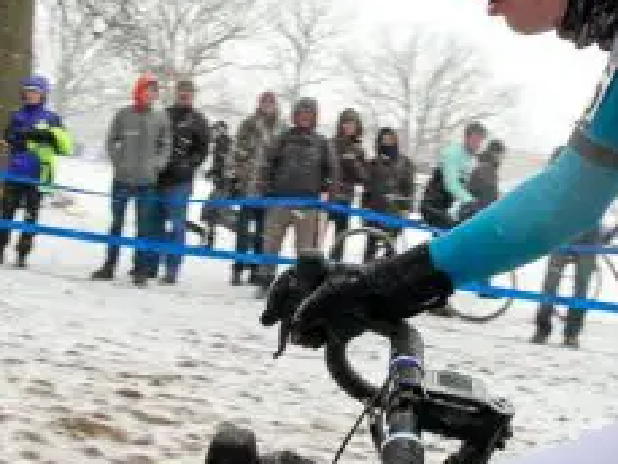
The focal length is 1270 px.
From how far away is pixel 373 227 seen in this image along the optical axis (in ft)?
37.5

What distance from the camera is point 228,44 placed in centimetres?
5752

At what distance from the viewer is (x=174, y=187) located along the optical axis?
12056mm

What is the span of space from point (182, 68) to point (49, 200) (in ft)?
132

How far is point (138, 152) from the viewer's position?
465 inches

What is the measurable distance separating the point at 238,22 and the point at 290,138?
152ft

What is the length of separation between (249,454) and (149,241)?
10269mm

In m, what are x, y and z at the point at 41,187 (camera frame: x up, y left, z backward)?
(0.41, 2.40, -11.56)

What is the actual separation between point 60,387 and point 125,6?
445 inches

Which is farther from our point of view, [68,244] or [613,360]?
[68,244]

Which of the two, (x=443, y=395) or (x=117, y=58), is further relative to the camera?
(x=117, y=58)

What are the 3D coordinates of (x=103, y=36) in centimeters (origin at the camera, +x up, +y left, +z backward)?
(270, 281, -1745)

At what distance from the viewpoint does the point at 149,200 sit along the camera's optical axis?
38.9 feet

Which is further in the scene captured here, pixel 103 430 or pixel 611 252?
pixel 611 252

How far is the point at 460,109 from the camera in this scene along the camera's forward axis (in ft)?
218

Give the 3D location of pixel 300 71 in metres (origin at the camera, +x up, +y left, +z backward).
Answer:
(8.35, 0.40, -65.58)

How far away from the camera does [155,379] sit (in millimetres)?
7341

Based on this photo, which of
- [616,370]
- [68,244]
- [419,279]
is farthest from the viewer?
[68,244]

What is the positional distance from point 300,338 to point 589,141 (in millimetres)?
635

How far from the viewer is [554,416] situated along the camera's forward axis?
7725 mm

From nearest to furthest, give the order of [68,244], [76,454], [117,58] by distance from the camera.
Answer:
[76,454], [68,244], [117,58]

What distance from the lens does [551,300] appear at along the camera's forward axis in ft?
35.0

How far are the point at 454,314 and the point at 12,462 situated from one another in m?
6.80
